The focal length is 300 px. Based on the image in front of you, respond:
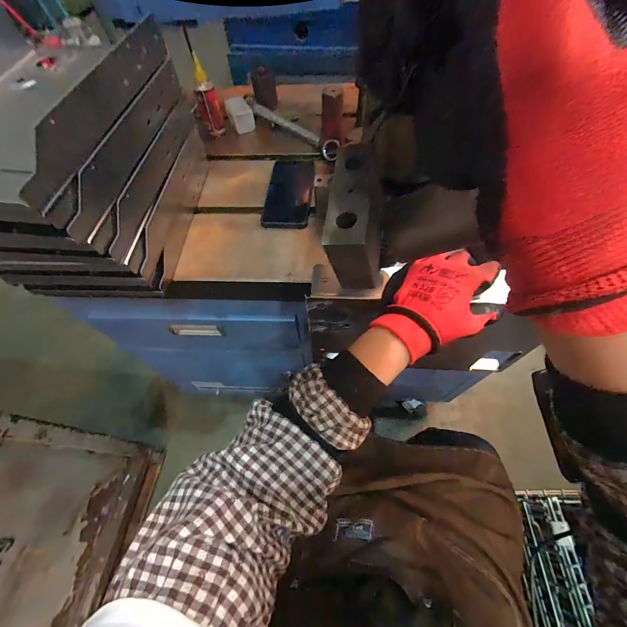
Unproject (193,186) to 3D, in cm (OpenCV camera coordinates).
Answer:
(-21.0, -22.3, 52.3)

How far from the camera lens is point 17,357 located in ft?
4.253

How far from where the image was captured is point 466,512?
452mm

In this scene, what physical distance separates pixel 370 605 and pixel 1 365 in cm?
164.1

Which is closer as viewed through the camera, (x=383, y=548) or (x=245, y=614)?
(x=245, y=614)

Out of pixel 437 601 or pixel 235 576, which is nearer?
pixel 235 576

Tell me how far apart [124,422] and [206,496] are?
1.112 metres

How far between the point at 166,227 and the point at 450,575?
23.12 inches

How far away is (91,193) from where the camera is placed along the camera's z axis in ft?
1.023

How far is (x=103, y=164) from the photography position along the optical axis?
0.322 metres

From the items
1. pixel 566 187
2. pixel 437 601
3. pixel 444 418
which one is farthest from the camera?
pixel 444 418

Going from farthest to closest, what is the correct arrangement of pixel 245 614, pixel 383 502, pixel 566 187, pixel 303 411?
pixel 383 502 → pixel 303 411 → pixel 245 614 → pixel 566 187

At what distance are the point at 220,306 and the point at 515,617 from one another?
57.7cm

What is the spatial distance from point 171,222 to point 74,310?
0.911ft

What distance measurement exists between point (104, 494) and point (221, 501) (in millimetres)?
844

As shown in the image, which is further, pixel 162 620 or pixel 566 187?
pixel 162 620

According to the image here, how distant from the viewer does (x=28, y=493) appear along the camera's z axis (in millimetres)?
569

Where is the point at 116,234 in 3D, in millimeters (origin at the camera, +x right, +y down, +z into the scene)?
(-228, -92, 345)

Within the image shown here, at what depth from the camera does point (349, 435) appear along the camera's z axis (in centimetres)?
26.4

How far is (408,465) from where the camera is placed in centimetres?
53.2

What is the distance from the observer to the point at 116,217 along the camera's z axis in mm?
344

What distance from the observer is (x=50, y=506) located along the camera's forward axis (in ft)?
2.065

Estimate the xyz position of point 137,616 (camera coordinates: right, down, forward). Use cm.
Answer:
(-9.3, 15.9, 15.7)
